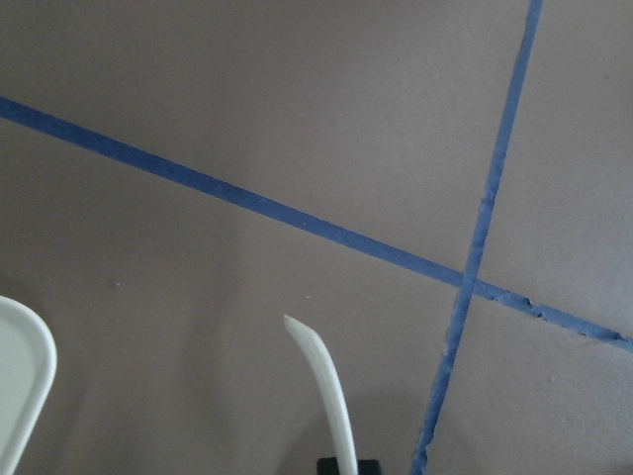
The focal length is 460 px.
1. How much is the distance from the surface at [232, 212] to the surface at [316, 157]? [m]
approximately 0.060 m
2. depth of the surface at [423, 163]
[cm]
approximately 29.6 cm
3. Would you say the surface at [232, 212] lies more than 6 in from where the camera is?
yep
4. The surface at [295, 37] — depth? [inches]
approximately 11.0 in
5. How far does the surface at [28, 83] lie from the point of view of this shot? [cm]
approximately 23.6 cm
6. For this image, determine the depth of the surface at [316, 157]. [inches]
approximately 10.9 in
